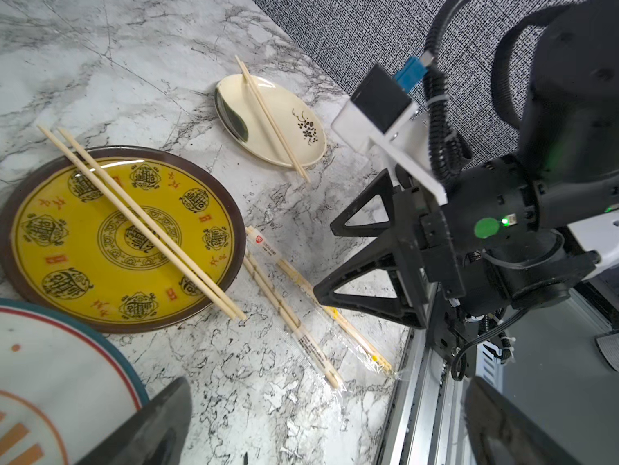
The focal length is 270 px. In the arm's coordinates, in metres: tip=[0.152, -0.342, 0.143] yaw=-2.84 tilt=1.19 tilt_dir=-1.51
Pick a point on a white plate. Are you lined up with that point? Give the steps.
White plate: pixel (238, 109)
Spot straight below the gripper: (226, 423)
Gap right in the picture ≈ -0.052 m, ignoring height (the point only appears right of the landing spot because of the viewpoint)
Gap up in the picture ≈ 0.305 m
Picture right, in the arm's axes = (cos(yaw), sin(yaw)) = (cos(-2.84), sin(-2.84)) = (-0.955, -0.297)
Picture up, in the arm's axes = (-sin(yaw), cos(yaw)) = (0.297, -0.955)
Move = gap right * picture right + gap up * picture up = -0.052 * (-0.955, -0.297) + 0.305 * (0.297, -0.955) = (0.140, -0.276) m
New position = tip + move = (0.152, -0.342) + (0.140, -0.276) = (0.292, -0.618) m
Length of the move = sqrt(0.140^2 + (-0.276)^2) = 0.309 m
Lined up (within 0.02 m)? 0.309 >= 0.02, so no
